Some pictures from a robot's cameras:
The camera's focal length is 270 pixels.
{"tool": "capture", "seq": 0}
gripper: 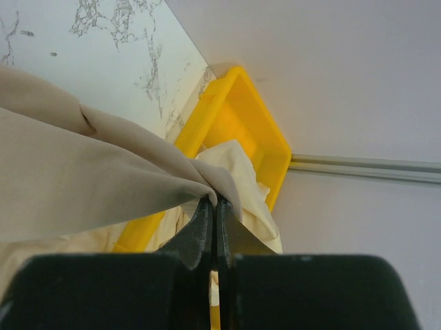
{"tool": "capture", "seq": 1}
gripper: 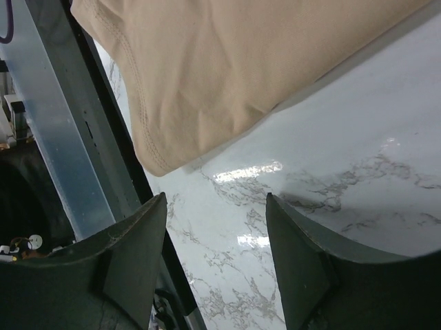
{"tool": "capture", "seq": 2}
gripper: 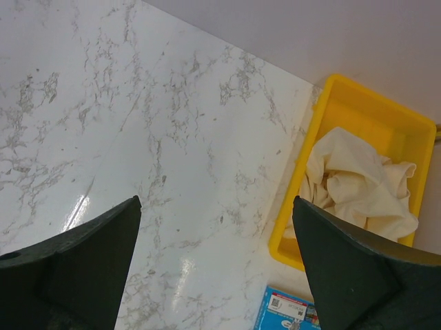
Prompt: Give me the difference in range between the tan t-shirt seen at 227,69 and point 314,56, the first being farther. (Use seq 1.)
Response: 1.4 in

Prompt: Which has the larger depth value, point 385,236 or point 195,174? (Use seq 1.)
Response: Point 195,174

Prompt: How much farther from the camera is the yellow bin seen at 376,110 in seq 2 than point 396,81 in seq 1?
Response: 18.3 in

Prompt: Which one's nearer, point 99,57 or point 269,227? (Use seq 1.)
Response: Point 269,227

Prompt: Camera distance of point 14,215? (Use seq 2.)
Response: 17.4 in

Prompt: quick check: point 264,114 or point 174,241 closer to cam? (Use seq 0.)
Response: Point 174,241

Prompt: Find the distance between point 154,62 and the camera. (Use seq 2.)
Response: 21.0 in

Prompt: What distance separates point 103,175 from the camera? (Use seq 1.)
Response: 14.5 in

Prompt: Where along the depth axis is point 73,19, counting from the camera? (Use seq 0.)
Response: 11.3 in

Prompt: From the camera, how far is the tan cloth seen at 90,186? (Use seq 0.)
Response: 6.4 in

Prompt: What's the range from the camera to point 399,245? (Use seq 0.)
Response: 15.9 in

